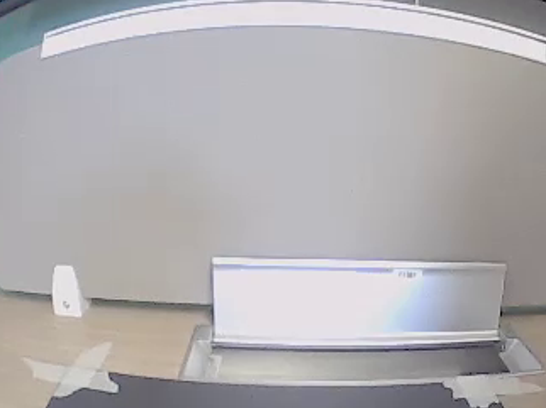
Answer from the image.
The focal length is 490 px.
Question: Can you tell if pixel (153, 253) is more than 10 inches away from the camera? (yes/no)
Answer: yes

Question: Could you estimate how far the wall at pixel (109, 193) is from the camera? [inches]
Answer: 19.1 inches

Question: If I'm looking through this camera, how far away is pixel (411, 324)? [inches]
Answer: 19.0 inches

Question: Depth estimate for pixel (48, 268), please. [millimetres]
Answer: 508 millimetres

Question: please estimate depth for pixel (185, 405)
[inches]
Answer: 13.9 inches

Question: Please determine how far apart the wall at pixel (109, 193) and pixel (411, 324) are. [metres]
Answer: 0.352 metres

